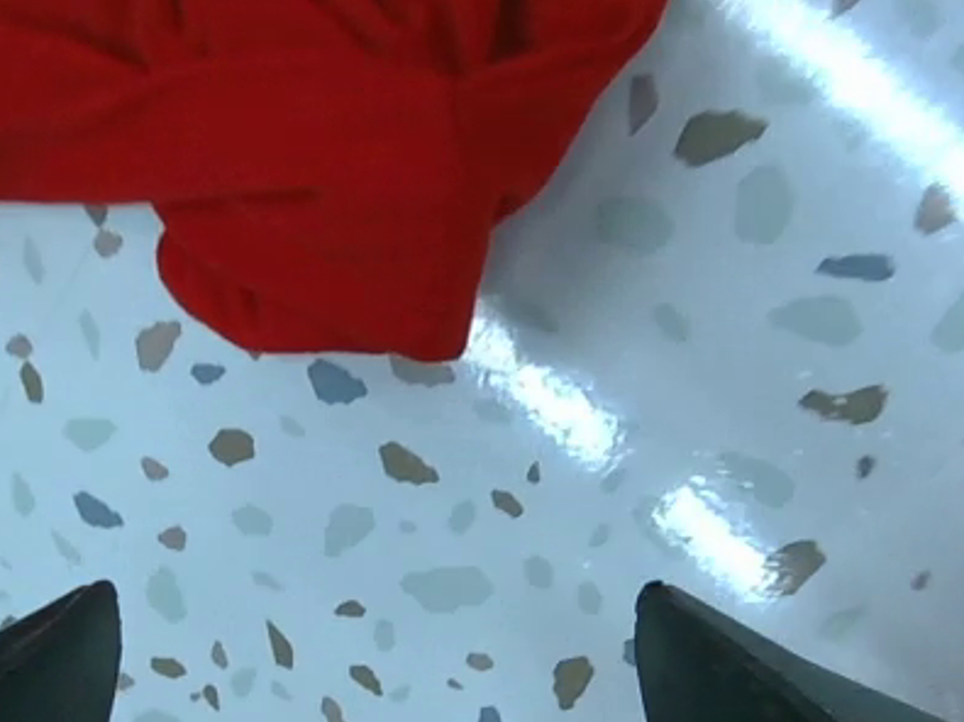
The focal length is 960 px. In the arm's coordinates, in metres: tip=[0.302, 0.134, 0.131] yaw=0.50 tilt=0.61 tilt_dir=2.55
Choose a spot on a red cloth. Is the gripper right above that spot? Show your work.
Red cloth: at (333, 81)
Spot straight below the gripper: (527, 406)
Error right in the image ≈ -0.035 m
Error up in the image ≈ 0.080 m
Image right, in the arm's axes = (cos(yaw), sin(yaw)) = (cos(0.50), sin(0.50)) = (0.878, 0.479)
Image up, in the arm's axes = (-sin(yaw), cos(yaw)) = (-0.479, 0.878)
Move = error right × image right + error up × image up = -0.035 × (0.878, 0.479) + 0.080 × (-0.479, 0.878) = (-0.069, 0.053) m
Target = tip + move = (0.302, 0.134) + (-0.069, 0.053) = (0.233, 0.187) m
Length of the move = √((-0.069)² + 0.053²) = 0.087 m
Lined up (within 0.02 m)? 0.087 ≥ 0.02, so no
